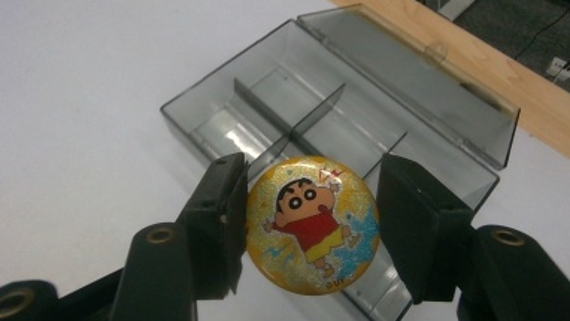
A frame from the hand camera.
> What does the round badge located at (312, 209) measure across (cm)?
3.5
